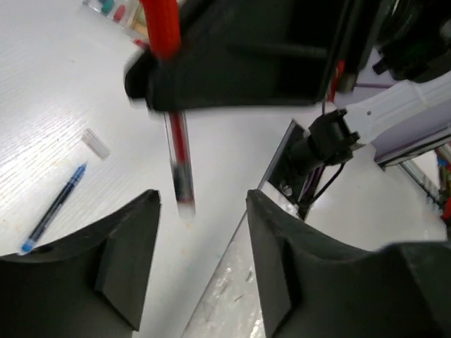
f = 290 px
left/right distance from the fingertips to the blue pen at 62,197
I need it in cm. Answer: My estimate is 17 cm to the left.
Please report the distance between the lens and the blue pen at 62,197. I need it in cm. Answer: That's 33 cm.
